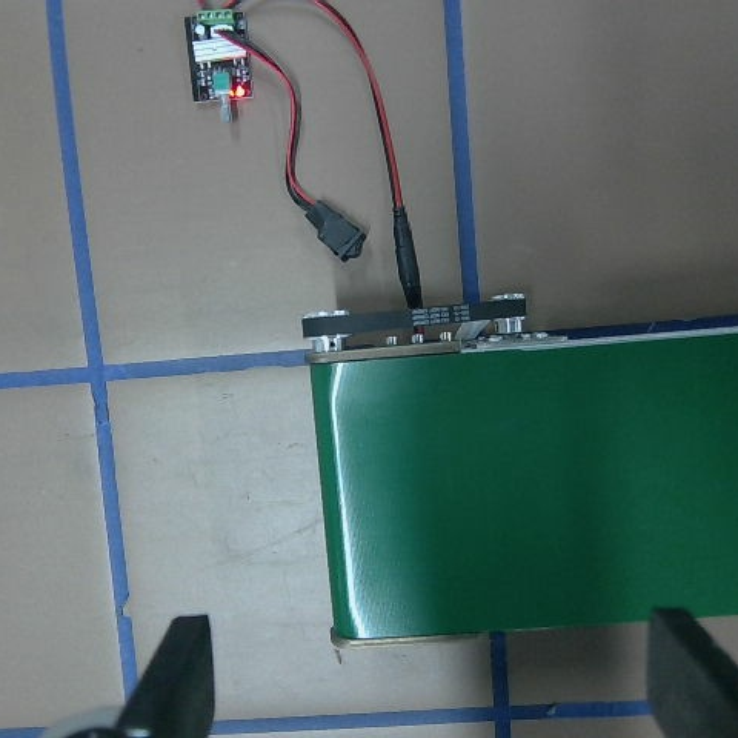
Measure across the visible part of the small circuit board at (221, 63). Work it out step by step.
Physical size ≈ 3.6 cm
Endpoints: (190, 66), (250, 61)
Size in pixels = √((250 − 190)² + (66 − 61)²) = 60 px
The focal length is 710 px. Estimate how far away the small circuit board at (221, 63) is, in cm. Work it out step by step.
Depth = focal length × physical size / size in pixels = 710 × 3.6 / 60 = 42.6 cm
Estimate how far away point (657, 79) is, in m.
0.418
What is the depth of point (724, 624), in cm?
44.2
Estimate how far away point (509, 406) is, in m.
0.368
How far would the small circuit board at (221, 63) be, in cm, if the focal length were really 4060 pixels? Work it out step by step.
Depth = focal length × physical size / size in pixels = 4060 × 3.6 / 60 = 243.6 cm
